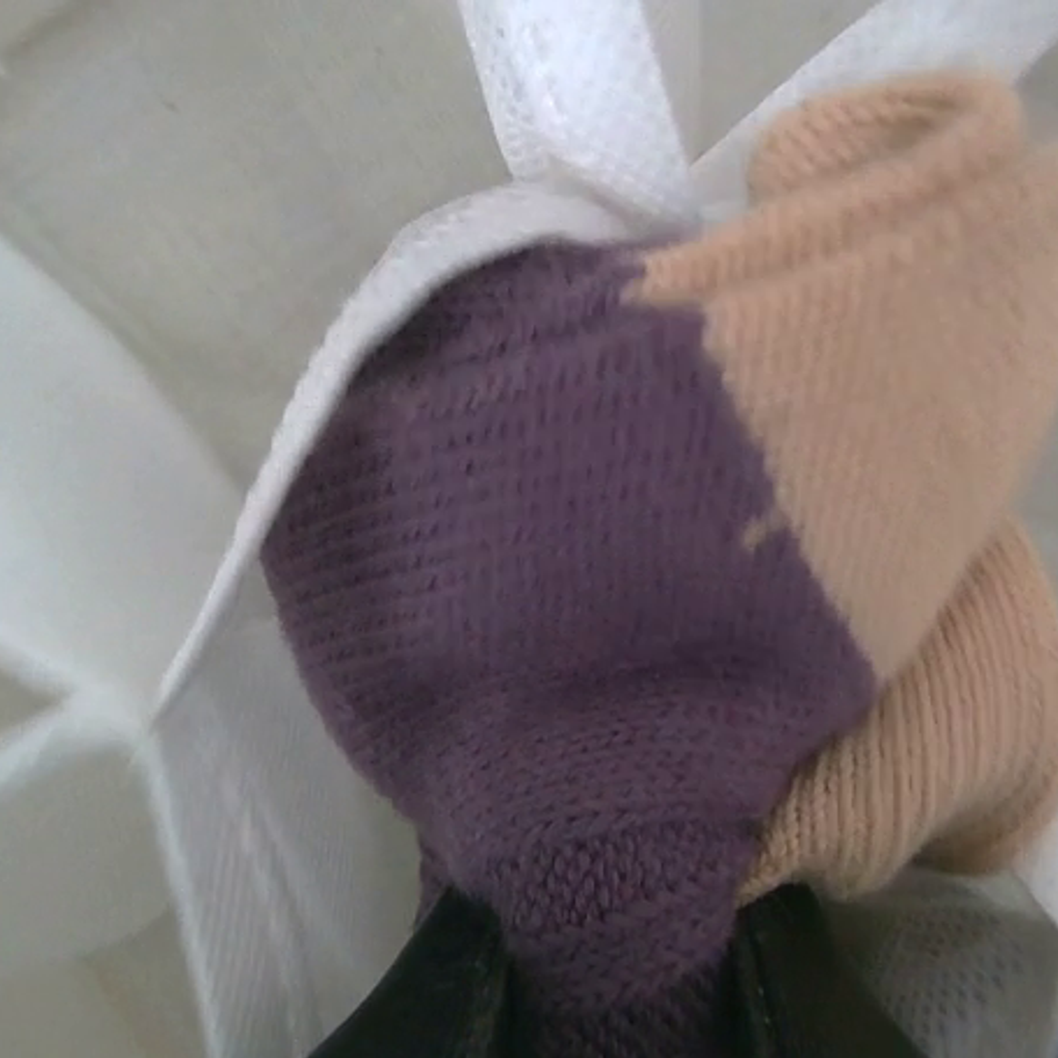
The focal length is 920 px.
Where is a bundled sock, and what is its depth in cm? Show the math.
Pixel: (618, 534)
Opposite edges: (337, 413), (892, 672)
Apparent size = √((892 - 337)² + (672 - 413)²) = 612 px
Actual size ≈ 5.5 cm
Depth = focal length × actual size / apparent size = 920 × 5.5 / 612 = 8.3 cm
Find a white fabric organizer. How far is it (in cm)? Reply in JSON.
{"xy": [138, 198], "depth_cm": 11.7}
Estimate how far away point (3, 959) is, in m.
0.127
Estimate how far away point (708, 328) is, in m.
0.075
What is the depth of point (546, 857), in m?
0.071
